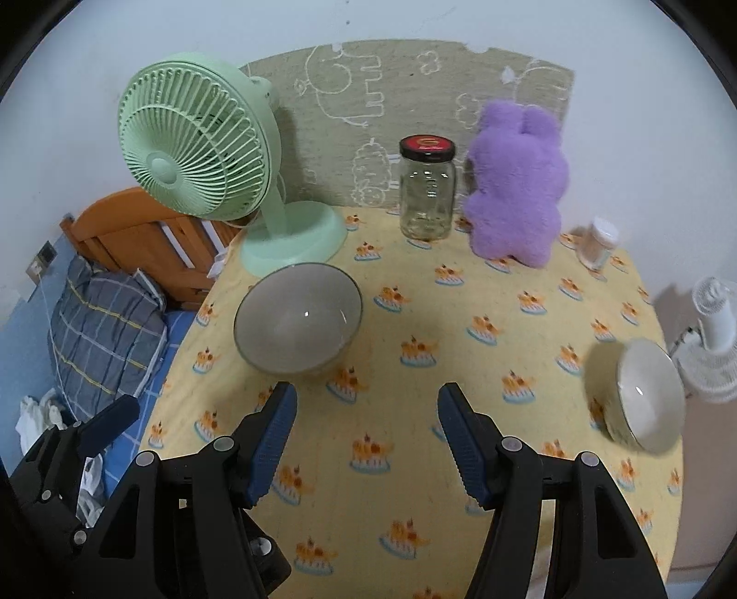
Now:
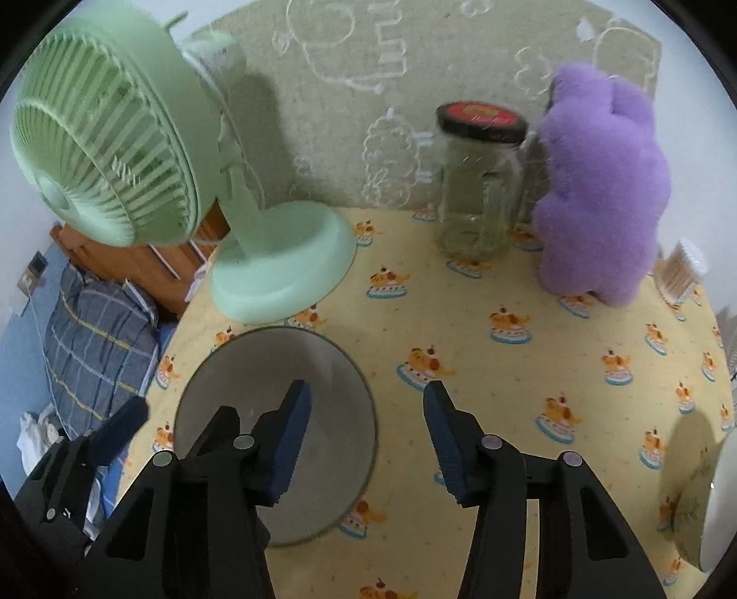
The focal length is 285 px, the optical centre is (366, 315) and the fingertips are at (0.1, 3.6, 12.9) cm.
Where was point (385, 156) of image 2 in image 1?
[368, 170]
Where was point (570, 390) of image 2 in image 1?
[493, 313]
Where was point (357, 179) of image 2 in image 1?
[347, 186]
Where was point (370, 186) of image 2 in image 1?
[356, 191]
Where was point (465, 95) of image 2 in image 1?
[421, 128]
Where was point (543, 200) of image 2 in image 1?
[471, 195]
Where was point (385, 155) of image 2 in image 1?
[368, 169]
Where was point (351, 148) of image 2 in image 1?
[344, 164]
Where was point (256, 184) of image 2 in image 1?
[282, 185]
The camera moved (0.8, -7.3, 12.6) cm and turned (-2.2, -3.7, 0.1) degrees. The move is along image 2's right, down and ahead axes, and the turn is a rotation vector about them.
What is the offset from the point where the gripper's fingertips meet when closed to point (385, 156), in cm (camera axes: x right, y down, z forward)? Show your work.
In image 1: (368, 170)
Lens distortion: too large to triangulate
Depth by eye ~ 27.4 cm
Right of the camera ~ 2.1 cm
Down from the camera ~ -17.2 cm
Offset = (right, down, depth) - fingertips = (2.1, -17.2, 27.4) - (0.1, 3.6, 12.9) = (2.0, -20.8, 14.5) cm
Between the fingers? no
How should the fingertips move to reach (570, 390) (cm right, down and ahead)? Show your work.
In image 1: (493, 313)
Lens distortion: too large to triangulate
Depth by eye ~ 17.6 cm
Right of the camera ~ 16.1 cm
Down from the camera ~ 5.9 cm
Offset = (right, down, depth) - fingertips = (16.1, 5.9, 17.6) - (0.1, 3.6, 12.9) = (16.0, 2.3, 4.7) cm
Between the fingers? no
